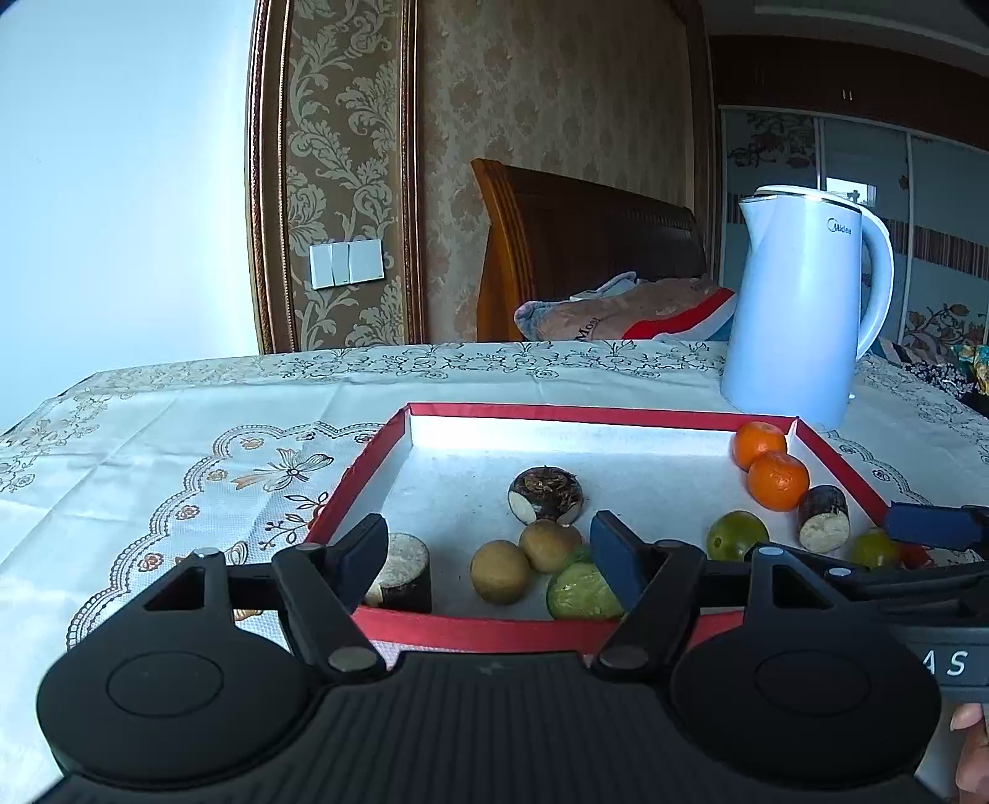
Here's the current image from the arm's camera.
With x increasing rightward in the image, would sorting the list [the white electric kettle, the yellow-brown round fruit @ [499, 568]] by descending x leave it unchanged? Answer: yes
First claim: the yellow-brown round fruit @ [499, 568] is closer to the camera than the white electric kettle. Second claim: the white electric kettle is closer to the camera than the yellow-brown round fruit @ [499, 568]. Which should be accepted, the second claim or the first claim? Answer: the first claim
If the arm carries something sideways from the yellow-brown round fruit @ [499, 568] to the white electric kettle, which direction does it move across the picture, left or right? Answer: right
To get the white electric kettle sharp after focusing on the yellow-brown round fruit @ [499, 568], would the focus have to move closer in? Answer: no
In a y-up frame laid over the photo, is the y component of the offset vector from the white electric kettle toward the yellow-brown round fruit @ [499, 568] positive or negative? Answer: negative
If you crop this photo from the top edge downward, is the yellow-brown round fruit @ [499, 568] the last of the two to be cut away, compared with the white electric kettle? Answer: yes
